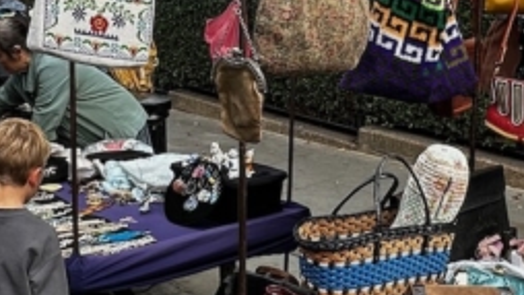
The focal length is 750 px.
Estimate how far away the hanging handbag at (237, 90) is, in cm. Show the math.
Edges: (234, 48), (250, 143)
Real span ≈ 29.4 cm
Span in pixels = √((250 − 234)² + (143 − 48)²) = 96 px
Depth = focal length × real span / span in pixels = 750 × 29.4 / 96 = 229.7 cm
